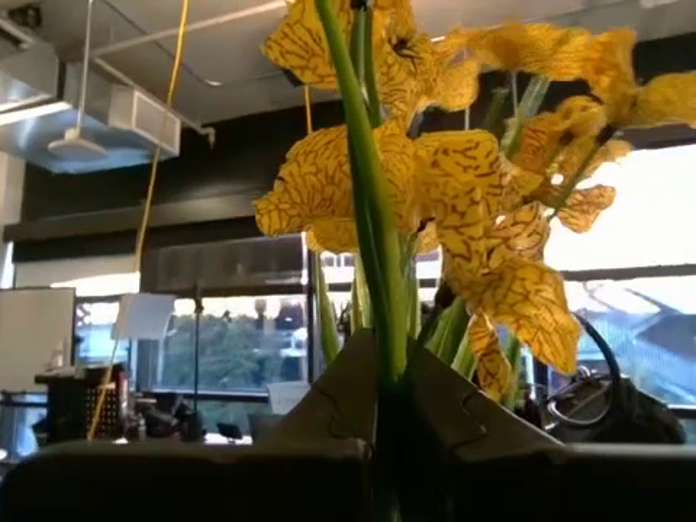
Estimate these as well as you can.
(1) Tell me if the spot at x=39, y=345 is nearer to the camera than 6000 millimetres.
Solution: Yes
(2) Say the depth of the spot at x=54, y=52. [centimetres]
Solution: 287.2 centimetres
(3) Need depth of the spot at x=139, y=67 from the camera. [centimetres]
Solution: 302.8 centimetres
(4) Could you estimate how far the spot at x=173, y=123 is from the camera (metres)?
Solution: 3.458 metres
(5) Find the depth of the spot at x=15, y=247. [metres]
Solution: 4.144 metres
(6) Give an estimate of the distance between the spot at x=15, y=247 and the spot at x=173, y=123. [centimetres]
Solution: 203.8 centimetres
